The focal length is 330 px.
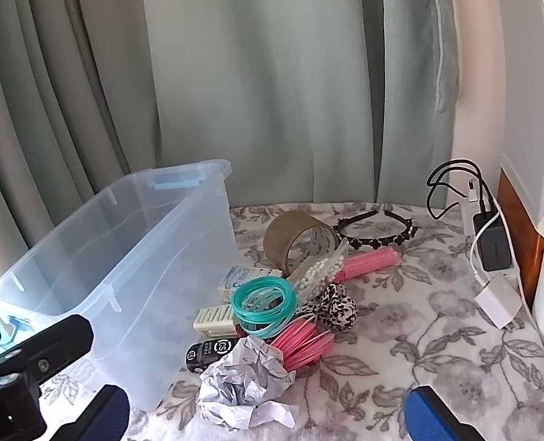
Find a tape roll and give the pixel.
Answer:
[302,236]

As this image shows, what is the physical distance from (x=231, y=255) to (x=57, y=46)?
498mm

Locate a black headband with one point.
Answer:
(377, 231)

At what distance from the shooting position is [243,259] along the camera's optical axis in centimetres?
51.4

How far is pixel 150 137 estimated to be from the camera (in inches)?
23.43

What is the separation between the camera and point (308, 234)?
16.99 inches

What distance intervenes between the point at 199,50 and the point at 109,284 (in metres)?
0.397

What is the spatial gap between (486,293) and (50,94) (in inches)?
28.29

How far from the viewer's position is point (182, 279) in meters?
0.347

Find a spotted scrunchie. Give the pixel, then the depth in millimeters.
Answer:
[334,309], 335 millimeters

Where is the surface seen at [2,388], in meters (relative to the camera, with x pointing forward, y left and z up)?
(0.063, 0.078, -0.043)

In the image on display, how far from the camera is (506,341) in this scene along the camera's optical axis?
28.8 centimetres

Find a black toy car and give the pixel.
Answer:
(209,353)

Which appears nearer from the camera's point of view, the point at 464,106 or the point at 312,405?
the point at 312,405

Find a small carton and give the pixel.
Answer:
(243, 275)

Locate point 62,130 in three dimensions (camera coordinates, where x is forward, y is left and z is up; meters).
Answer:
(0.508, 0.374, 0.185)

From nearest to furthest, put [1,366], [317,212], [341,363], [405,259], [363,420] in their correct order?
1. [1,366]
2. [363,420]
3. [341,363]
4. [405,259]
5. [317,212]

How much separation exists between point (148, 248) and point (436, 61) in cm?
46.2

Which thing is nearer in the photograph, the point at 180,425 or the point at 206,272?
the point at 180,425

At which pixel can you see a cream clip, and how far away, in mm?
(213, 320), 346 mm

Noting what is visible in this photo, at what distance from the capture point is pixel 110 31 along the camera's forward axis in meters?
0.476

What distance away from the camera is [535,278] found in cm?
31.9

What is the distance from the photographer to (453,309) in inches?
13.65
